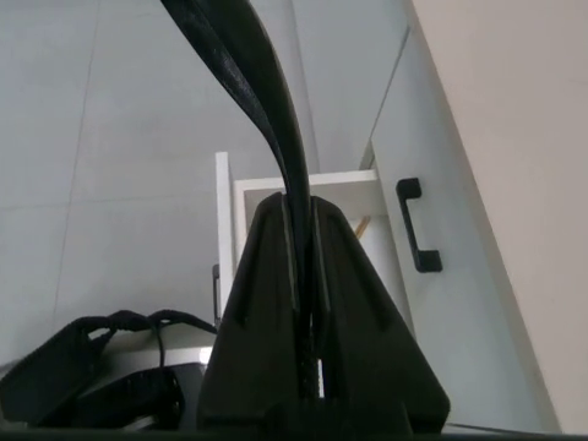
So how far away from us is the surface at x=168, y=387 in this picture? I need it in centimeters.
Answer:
79.1
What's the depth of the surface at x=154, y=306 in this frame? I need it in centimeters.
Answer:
106.0
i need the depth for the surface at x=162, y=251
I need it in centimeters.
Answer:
112.0
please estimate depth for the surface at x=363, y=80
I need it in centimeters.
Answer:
60.7
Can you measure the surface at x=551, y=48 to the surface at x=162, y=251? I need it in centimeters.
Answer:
98.4
